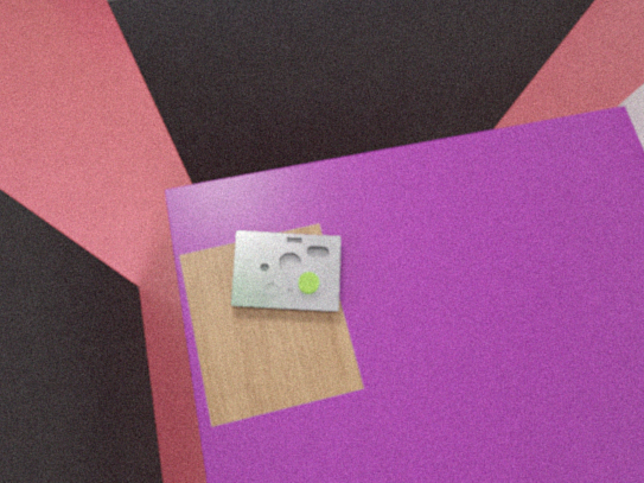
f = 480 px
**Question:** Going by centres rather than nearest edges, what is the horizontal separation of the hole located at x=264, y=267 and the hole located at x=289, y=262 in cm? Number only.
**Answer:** 5.2

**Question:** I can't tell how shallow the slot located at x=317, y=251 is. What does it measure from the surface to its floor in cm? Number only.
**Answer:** 2.3

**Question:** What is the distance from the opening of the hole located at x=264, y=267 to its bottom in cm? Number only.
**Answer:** 2.0

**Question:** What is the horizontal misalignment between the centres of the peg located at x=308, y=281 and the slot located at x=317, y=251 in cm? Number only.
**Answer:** 7.0

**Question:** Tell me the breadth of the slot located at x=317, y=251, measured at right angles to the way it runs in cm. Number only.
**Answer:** 2.4

